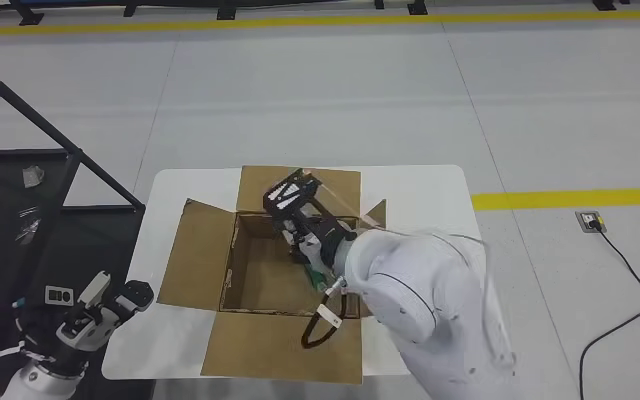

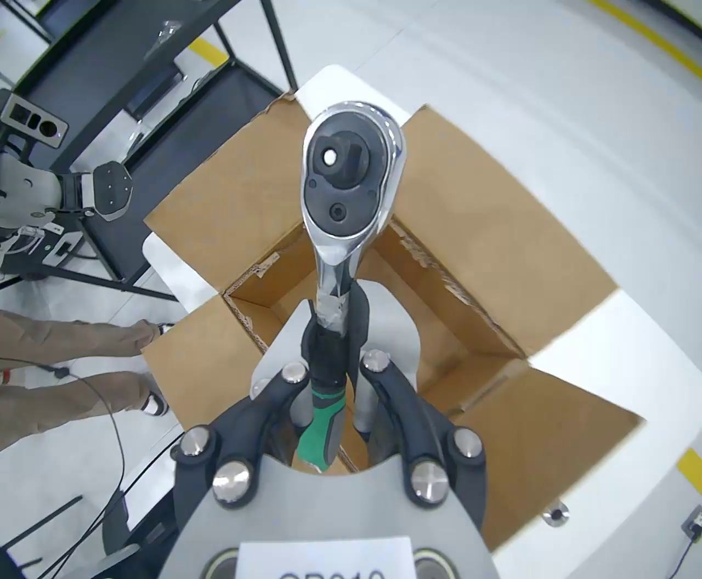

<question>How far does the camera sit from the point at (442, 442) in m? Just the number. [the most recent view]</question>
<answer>0.070</answer>
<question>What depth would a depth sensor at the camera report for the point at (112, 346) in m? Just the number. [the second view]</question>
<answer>0.898</answer>
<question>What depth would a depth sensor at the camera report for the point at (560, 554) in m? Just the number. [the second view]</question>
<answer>0.368</answer>
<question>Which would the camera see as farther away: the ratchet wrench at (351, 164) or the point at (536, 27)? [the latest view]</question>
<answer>point at (536, 27)</answer>
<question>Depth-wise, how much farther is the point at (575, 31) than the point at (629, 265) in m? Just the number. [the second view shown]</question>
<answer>0.206</answer>
